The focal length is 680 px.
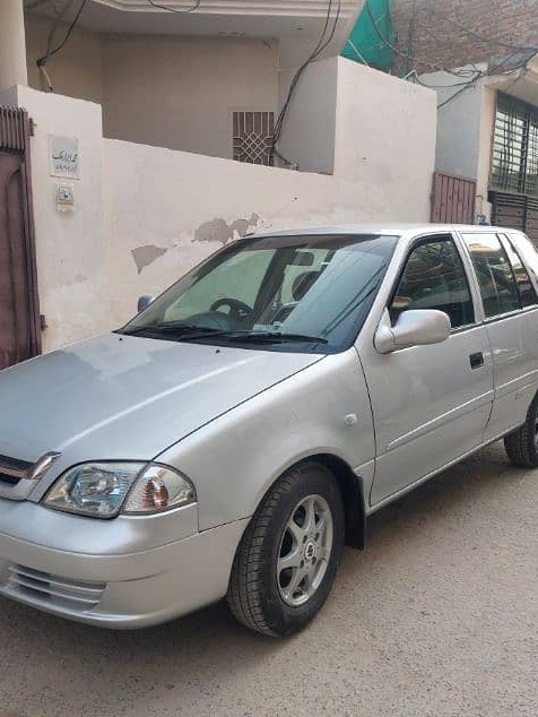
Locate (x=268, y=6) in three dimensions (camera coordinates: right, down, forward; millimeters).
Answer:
(-9, -4536, 8914)

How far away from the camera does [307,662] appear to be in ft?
8.31

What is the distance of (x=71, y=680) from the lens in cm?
242

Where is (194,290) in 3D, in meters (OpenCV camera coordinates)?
(-0.42, -0.38, 3.85)

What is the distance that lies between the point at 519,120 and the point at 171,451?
537 inches

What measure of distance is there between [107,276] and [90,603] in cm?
497

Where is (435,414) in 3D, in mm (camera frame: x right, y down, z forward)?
(813, 274, 3339)

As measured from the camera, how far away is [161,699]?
2.33 m

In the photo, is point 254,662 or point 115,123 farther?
point 115,123

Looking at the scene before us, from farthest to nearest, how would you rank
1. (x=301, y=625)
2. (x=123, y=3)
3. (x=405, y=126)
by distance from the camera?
(x=405, y=126), (x=123, y=3), (x=301, y=625)

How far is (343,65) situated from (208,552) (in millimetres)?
8368

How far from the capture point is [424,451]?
3303mm

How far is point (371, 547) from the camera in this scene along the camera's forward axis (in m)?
3.50

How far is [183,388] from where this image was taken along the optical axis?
2.57m

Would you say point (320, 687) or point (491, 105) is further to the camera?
point (491, 105)

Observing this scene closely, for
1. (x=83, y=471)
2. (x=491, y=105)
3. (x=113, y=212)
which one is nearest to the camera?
(x=83, y=471)

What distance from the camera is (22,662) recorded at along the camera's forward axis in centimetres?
252

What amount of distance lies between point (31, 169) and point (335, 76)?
4.83m

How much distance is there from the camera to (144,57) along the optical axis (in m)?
9.93

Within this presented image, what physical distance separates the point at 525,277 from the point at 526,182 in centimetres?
1079

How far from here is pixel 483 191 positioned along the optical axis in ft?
41.6

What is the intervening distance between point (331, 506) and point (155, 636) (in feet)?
2.88

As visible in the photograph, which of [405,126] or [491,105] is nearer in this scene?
[405,126]
